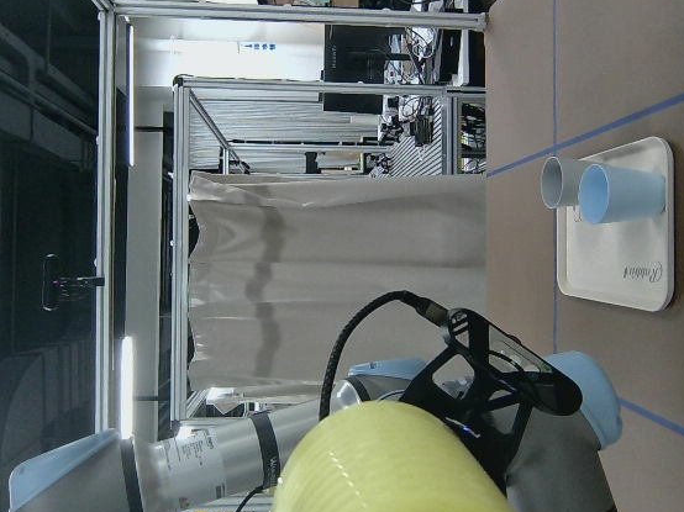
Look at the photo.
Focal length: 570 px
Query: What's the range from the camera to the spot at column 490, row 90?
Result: about 1.37 m
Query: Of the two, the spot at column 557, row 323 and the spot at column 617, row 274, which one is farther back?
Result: the spot at column 557, row 323
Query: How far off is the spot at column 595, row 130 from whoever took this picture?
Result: about 0.87 m
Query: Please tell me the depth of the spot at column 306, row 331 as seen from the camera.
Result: about 1.99 m
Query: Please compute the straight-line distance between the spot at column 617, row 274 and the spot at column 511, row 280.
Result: about 0.44 m
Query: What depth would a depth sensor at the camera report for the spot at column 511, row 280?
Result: about 1.24 m
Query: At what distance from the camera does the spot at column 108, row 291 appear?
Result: about 1.34 m
